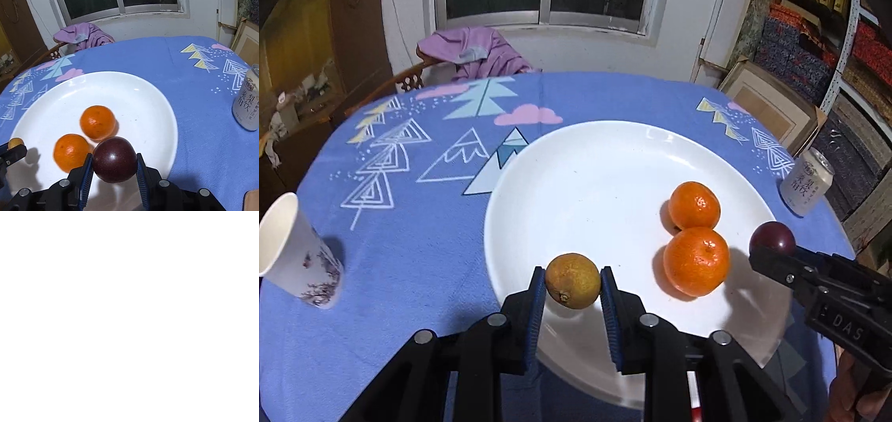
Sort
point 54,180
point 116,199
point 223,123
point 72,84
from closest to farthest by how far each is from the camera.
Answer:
point 116,199 → point 54,180 → point 223,123 → point 72,84

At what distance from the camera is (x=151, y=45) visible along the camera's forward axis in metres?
0.383

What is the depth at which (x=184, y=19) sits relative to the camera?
980 millimetres

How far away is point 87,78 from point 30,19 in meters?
1.276

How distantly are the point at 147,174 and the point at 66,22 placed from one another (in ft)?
4.922

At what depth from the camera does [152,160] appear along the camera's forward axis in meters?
0.145

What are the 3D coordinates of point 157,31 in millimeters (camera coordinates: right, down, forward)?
(259, -660, 1090)

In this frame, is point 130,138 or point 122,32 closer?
point 130,138

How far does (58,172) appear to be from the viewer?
0.152 meters

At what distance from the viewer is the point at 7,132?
0.765 feet

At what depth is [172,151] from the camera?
129mm

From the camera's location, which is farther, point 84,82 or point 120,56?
point 120,56

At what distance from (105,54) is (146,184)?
37.1 cm

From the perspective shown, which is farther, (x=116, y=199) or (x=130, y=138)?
(x=130, y=138)

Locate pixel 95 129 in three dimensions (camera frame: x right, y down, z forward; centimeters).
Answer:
(-4.0, 2.8, 15.8)

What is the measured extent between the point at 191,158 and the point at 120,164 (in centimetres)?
10.5

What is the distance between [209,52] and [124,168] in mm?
386

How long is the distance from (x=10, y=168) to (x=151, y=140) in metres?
0.209

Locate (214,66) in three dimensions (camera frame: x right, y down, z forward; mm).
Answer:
(205, -99, 282)

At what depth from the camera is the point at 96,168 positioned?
100 mm

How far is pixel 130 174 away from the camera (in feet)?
0.329

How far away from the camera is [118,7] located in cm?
104.9

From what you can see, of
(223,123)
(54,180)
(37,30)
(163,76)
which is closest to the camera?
(54,180)
